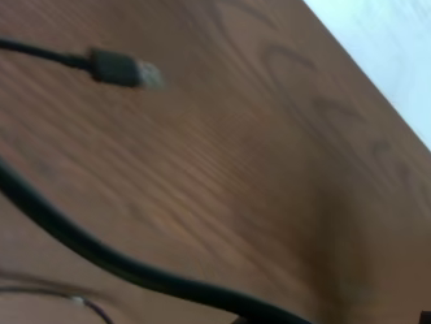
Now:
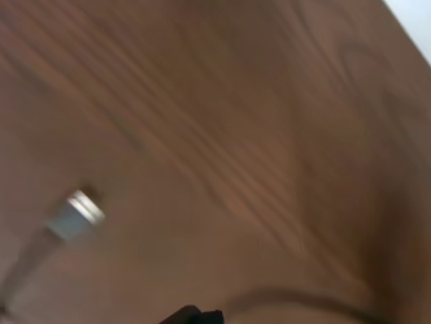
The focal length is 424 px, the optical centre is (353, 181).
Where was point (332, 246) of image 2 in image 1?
[272, 254]
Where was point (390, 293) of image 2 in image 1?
[336, 294]
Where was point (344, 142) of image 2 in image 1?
[275, 147]
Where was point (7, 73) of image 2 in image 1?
out of view
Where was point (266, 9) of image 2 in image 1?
[179, 17]
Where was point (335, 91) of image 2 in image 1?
[261, 97]
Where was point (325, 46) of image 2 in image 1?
[246, 51]
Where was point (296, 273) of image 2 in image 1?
[236, 286]
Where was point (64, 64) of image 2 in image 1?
out of view
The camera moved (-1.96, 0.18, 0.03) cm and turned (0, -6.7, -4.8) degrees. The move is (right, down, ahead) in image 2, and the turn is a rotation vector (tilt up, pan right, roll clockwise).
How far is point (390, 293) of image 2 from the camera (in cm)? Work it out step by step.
Match in image 1: (336, 294)
Lens distortion: small
Without the rotation = (336, 294) rotated by (0, 6.7, 4.8) degrees = (376, 294)
Parallax in x = 376 - 390 = -14 px
Pixels from centre = 376 - 353 = 23 px
Depth = (focal length * move right - pixels from centre * move ahead) / parallax = (424 * (-1.96) - 23 * 0.03) / (-14) = (-831.04 - 0.69) / (-14) = -831.73 / (-14) = 59.4 cm
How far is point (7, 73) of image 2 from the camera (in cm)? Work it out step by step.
Match in image 1: out of view, so can't triangulate
Depth by eye: about 30.0 cm
